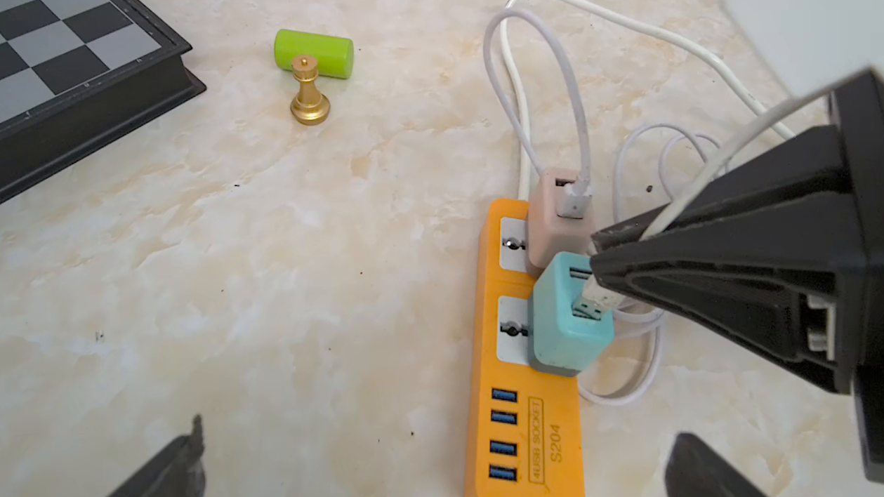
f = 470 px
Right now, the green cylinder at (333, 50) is 12.8 in from the gripper tips.
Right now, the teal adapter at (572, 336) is 4.8 in from the gripper tips.
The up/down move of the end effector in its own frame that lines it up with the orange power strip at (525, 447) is 4.0 in down.
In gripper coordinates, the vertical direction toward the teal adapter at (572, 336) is down.
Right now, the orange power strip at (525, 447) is 5.3 in from the gripper tips.
